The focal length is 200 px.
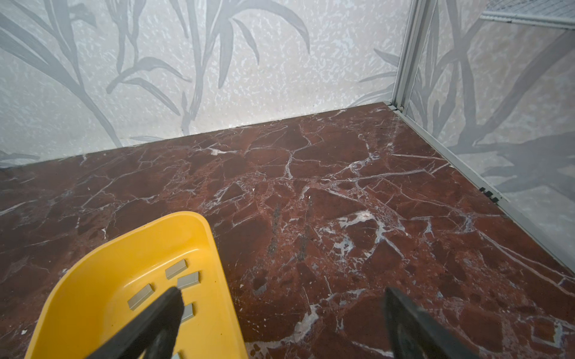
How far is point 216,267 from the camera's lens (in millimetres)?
197

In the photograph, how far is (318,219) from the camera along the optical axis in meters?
0.301

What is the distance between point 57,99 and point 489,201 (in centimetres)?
91.7

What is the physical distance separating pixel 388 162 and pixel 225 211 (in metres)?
0.300

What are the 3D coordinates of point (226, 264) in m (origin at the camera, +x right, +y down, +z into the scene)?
(-0.072, 0.105, 0.272)

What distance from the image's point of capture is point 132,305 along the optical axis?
0.245 metres

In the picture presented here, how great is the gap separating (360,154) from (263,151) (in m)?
0.202

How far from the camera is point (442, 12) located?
0.407 m

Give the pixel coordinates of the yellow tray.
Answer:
(214, 242)

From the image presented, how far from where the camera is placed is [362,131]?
1.474 ft

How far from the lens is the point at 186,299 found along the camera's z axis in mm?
244

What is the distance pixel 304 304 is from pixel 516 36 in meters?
0.460

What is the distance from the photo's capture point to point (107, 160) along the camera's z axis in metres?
0.519

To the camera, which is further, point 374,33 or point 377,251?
point 374,33

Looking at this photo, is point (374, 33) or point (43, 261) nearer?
point (43, 261)

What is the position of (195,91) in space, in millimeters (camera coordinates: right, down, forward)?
(-219, -218, 527)

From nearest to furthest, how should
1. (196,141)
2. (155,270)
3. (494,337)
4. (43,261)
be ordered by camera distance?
(494,337) → (155,270) → (43,261) → (196,141)

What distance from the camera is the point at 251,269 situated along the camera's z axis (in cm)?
26.1
